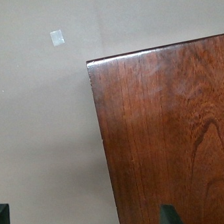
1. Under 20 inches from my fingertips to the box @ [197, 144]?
yes
